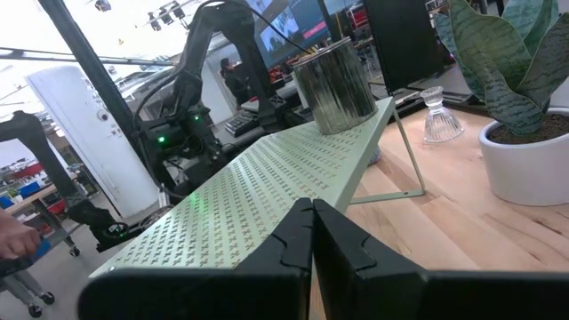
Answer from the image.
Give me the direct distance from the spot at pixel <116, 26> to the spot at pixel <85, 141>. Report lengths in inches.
73

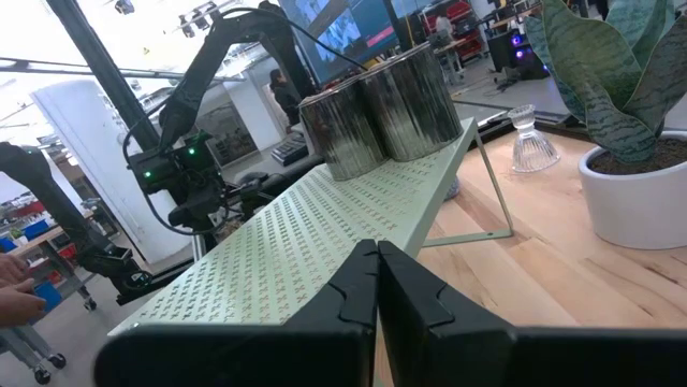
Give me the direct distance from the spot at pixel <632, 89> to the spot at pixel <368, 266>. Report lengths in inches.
13

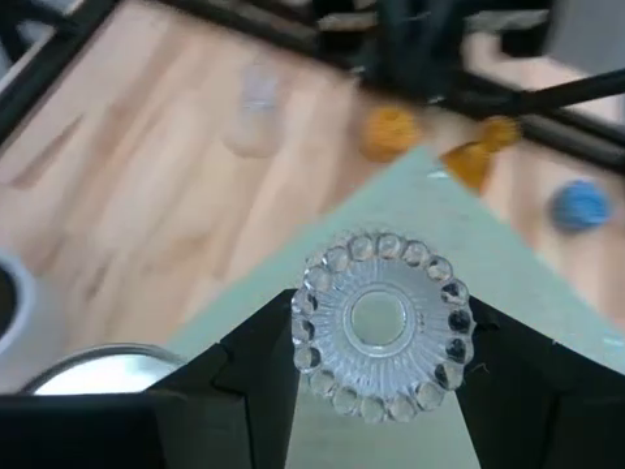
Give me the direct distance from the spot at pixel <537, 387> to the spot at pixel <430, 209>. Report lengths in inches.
10

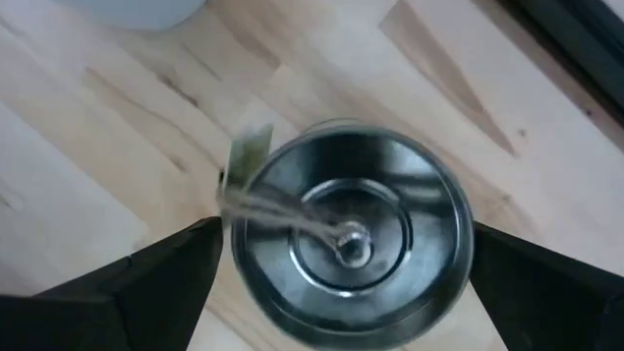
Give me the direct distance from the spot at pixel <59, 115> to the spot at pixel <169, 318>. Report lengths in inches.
8

